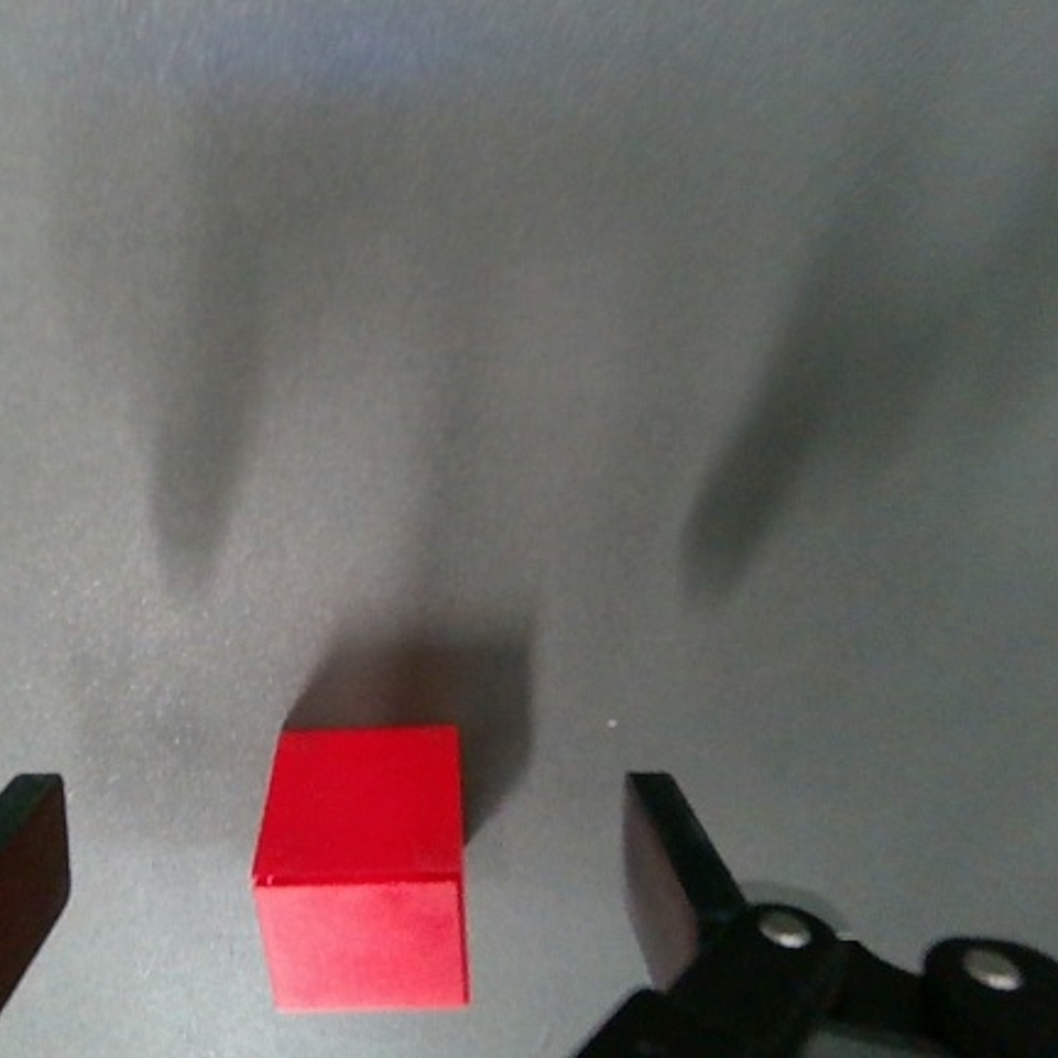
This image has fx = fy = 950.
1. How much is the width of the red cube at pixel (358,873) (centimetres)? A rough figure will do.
approx. 3 cm
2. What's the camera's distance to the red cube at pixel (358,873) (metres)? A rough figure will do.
approx. 0.15 m
